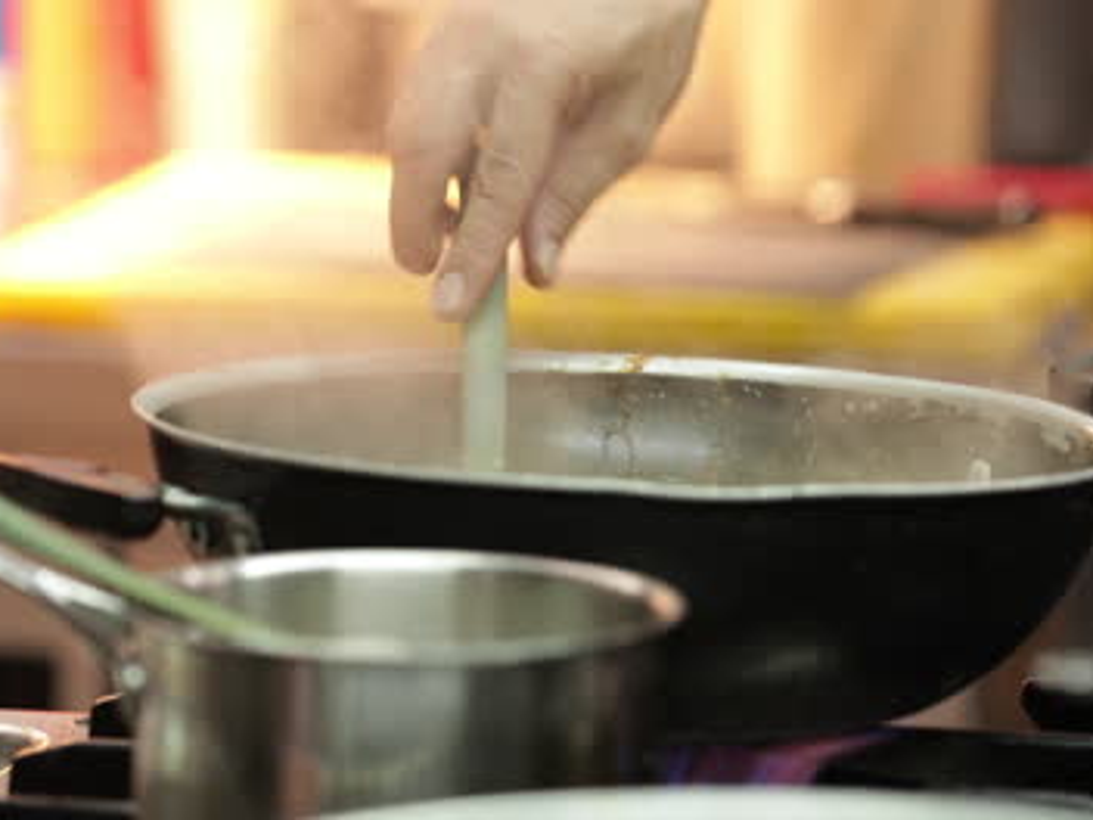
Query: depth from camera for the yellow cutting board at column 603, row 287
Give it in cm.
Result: 204.5 cm
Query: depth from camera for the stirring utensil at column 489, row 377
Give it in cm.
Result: 121.9 cm
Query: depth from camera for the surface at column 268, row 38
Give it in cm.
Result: 245.1 cm
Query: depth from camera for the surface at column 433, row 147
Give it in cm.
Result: 123.3 cm
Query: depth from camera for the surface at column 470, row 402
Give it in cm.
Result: 121.8 cm
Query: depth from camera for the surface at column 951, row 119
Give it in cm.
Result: 270.1 cm
